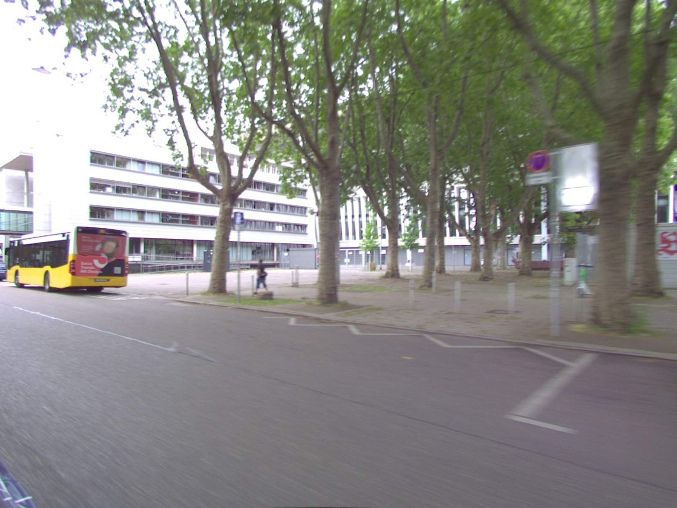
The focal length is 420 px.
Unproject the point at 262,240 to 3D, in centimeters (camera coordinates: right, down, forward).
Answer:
(-1155, -203, 6373)

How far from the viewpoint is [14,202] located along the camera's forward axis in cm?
5790

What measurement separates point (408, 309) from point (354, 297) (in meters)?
4.47

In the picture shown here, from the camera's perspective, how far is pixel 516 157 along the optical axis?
30.5 metres

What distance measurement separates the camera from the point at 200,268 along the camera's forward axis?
176 feet

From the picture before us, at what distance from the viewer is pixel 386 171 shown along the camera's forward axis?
30625 mm

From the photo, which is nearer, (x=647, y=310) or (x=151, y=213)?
(x=647, y=310)

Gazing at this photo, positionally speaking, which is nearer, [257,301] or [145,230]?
[257,301]

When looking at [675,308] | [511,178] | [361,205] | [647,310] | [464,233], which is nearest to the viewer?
[647,310]

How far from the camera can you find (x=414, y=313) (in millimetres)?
12429

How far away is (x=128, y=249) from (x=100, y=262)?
1.43 meters

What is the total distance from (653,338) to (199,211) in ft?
177

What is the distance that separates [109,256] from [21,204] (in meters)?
52.7

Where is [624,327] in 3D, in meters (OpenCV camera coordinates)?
(5.41, 1.35, 8.18)

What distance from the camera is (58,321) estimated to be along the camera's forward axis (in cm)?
1043

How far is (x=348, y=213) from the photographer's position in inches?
3037

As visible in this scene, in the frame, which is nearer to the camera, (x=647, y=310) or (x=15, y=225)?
(x=647, y=310)

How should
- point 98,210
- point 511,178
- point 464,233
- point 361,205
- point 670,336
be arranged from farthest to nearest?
1. point 361,205
2. point 98,210
3. point 464,233
4. point 511,178
5. point 670,336

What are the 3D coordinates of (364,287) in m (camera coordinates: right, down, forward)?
(1.50, 1.84, 24.22)

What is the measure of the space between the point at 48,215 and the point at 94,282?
38.6m

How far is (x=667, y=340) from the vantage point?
776 cm

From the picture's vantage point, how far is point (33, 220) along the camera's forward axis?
4795cm

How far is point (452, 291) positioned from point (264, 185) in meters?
49.5
